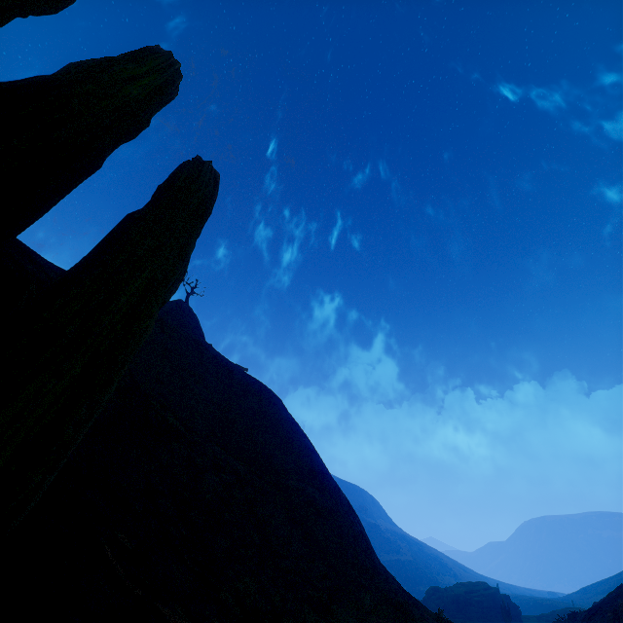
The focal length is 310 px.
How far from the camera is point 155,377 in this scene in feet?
43.1

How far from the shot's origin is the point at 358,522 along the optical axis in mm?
16359

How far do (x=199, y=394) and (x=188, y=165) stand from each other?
15.8 m

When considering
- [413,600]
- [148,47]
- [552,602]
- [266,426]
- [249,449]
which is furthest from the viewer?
[552,602]

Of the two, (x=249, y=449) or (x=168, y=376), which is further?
(x=249, y=449)

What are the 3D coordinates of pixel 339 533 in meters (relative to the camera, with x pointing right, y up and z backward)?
(1.25, -10.06, -14.09)

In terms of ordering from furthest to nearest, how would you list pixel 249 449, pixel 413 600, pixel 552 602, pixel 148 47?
pixel 552 602 → pixel 249 449 → pixel 413 600 → pixel 148 47

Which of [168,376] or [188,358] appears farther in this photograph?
[188,358]

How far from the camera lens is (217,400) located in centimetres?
1761

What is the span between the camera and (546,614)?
175 feet

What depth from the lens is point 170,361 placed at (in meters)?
14.8

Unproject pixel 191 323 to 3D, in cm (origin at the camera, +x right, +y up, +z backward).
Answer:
(-1062, -107, -2752)

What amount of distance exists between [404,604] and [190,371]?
42.4ft

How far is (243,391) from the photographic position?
786 inches

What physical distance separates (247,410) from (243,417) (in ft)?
2.02

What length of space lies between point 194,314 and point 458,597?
203 feet

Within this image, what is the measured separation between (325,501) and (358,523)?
2.76 metres

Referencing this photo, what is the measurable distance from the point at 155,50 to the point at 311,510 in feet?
52.5

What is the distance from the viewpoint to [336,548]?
13.1 meters

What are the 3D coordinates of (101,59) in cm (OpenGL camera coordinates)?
(-116, 139, -172)

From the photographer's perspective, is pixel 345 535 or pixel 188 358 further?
pixel 188 358

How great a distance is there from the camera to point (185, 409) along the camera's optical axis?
1417 cm

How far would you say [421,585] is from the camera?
260ft
